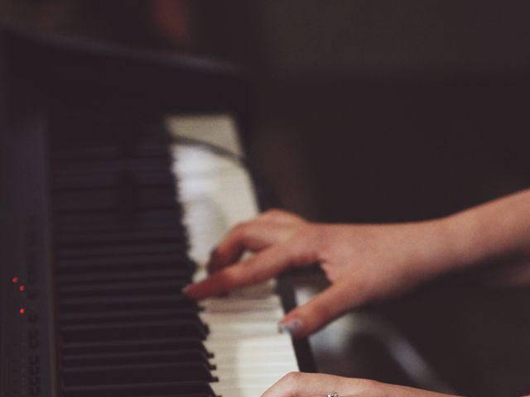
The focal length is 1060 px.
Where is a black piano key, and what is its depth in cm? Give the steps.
Location: (137, 373)
Edges: (63, 376), (209, 371)
Apparent size = sqrt((209 - 63)^2 + (376 - 371)^2) = 146 px
True size ≈ 9.0 cm
Distance = focal length * true size / apparent size = 1060 * 9.0 / 146 = 65.3 cm
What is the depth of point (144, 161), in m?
0.824
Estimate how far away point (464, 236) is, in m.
0.745
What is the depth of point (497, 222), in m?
0.746
